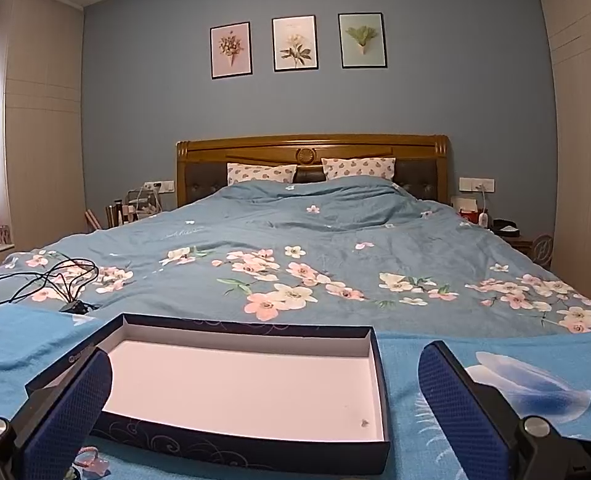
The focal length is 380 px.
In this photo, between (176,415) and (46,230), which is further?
(46,230)

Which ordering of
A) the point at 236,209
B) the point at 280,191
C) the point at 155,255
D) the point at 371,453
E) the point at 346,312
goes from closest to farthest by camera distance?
the point at 371,453, the point at 346,312, the point at 155,255, the point at 236,209, the point at 280,191

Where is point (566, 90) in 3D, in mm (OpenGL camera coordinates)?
(1805, 972, -1881)

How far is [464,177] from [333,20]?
1.348 meters

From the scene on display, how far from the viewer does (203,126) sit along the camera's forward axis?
2511mm

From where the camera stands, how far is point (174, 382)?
1.103 ft

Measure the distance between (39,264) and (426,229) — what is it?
4.666ft

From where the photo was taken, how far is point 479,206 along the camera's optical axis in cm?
230.6

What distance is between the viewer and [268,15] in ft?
7.461

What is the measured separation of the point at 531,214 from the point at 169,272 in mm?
2414

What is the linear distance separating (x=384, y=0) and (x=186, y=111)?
1594mm

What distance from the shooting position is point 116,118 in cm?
261.4

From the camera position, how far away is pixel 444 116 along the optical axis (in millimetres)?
2231

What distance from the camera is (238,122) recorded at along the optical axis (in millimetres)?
2467

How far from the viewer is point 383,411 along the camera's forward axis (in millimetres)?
261

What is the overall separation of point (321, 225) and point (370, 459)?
4.398 ft

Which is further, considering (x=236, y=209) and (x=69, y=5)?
(x=69, y=5)

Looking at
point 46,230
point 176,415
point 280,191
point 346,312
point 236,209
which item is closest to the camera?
point 176,415

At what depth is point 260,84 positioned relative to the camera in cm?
238.6

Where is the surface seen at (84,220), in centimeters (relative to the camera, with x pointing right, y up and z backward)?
(-173.7, 16.9, -279.0)

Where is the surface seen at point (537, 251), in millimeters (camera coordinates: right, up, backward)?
(1682, -70, -2235)

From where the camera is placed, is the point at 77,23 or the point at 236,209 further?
the point at 77,23

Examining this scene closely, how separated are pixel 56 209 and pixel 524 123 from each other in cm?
342.7
